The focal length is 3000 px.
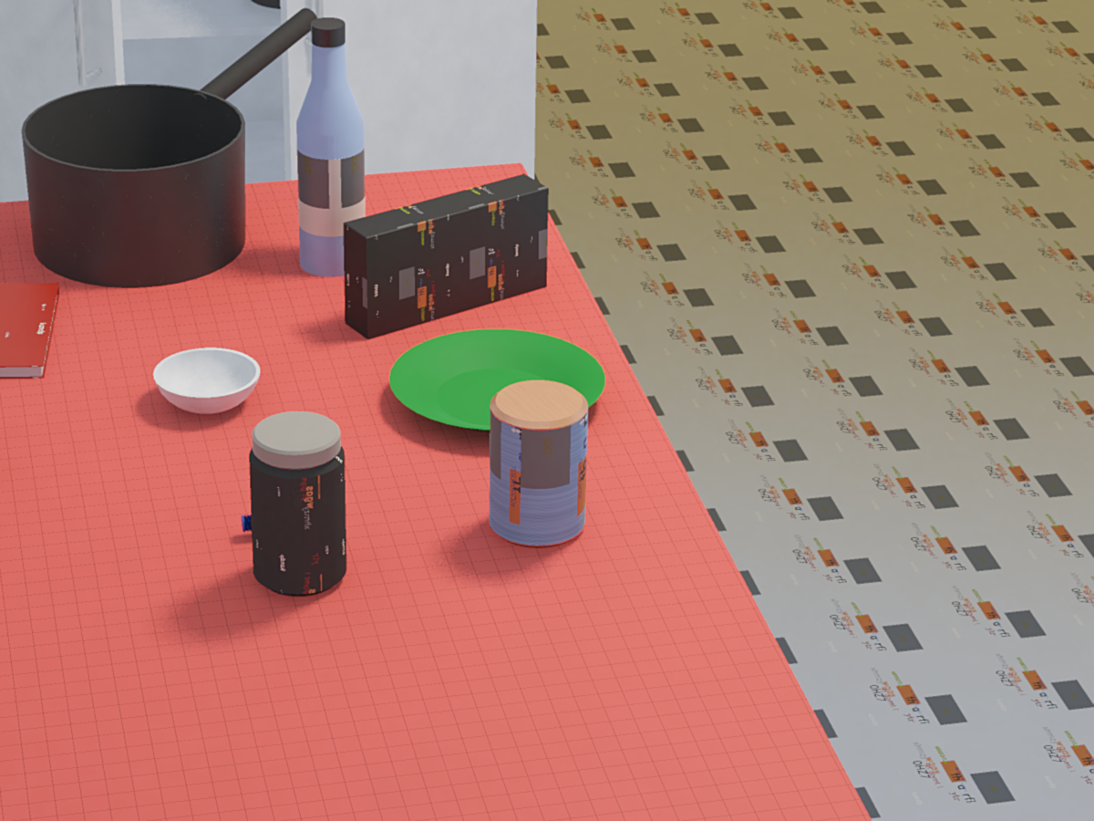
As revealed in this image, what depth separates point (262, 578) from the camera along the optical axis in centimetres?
222.5

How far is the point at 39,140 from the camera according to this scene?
274.5cm

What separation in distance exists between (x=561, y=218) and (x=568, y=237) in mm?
73

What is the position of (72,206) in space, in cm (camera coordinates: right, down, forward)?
(-41.8, -18.0, 264.7)

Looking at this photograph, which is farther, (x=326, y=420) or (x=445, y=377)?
(x=445, y=377)

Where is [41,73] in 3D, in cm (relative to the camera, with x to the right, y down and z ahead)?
(-65.1, -43.4, 386.6)

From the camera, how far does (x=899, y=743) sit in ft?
11.697

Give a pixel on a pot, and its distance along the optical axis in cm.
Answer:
(144,205), 263.6 cm

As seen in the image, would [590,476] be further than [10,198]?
No

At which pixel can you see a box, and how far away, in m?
(445, 255), 2.605 m

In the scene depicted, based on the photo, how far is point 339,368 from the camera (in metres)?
2.547

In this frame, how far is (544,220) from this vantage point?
2.655m

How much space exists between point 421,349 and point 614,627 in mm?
428

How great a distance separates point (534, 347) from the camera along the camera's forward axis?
2552 millimetres

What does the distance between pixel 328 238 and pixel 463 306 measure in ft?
0.469

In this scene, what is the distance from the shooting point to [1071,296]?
15.195ft

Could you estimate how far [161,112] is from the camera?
280.1 centimetres

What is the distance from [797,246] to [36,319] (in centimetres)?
234.6

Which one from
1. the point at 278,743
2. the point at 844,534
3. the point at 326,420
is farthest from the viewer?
the point at 844,534
